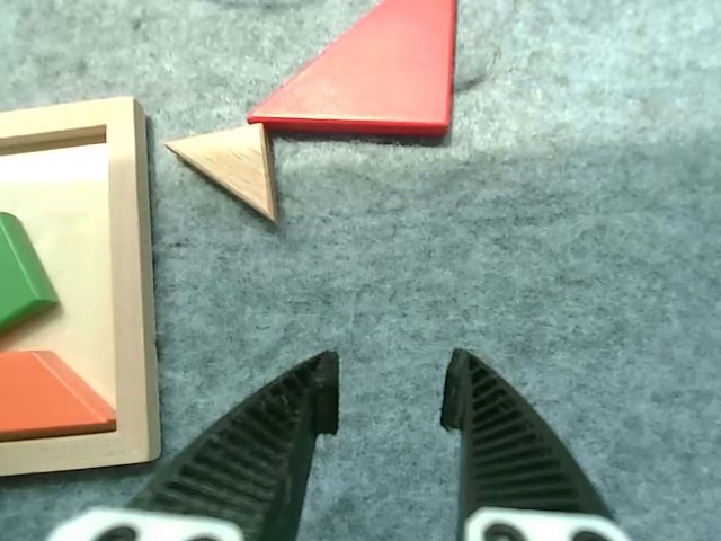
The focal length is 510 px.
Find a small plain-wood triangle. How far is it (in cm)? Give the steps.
Location: (234, 161)
Edges: (219, 184), (261, 124)
Apparent size = √((261 - 219)² + (184 - 124)²) = 73 px
True size ≈ 2.4 cm
Depth = focal length · true size / apparent size = 510 · 2.4 / 73 = 16.8 cm
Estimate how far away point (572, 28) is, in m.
0.180
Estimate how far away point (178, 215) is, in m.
0.177
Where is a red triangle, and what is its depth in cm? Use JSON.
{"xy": [379, 73], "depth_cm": 17.1}
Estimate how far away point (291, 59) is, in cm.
18.4
